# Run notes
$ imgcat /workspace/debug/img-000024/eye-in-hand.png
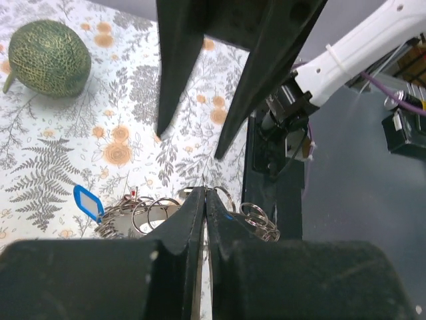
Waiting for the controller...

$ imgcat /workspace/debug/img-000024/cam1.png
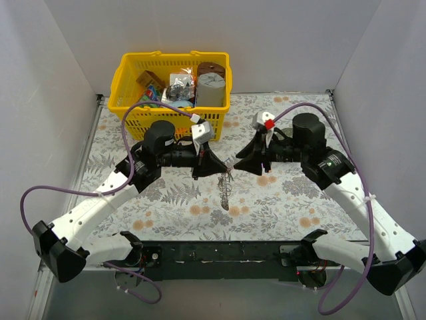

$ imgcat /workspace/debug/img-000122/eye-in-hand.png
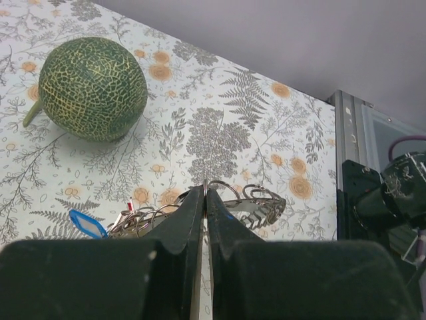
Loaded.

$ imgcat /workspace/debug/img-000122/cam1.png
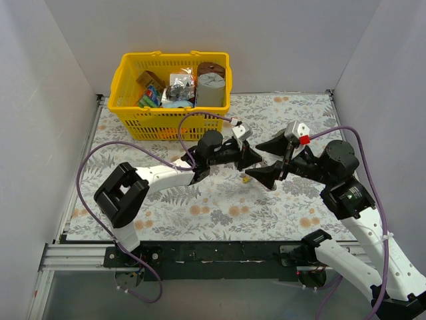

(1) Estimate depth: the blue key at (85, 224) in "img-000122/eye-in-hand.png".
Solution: It's about 29.4 cm away.
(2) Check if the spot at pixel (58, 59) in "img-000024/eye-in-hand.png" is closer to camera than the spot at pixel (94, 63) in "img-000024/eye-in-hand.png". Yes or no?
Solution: yes
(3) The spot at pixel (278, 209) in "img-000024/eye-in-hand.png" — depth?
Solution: Close to 49.1 cm.
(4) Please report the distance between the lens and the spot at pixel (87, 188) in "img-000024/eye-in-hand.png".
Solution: It's 42.3 cm away.
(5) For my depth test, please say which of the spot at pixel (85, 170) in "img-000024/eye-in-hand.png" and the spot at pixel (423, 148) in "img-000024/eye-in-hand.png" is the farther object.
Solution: Looks like the spot at pixel (423, 148) in "img-000024/eye-in-hand.png".
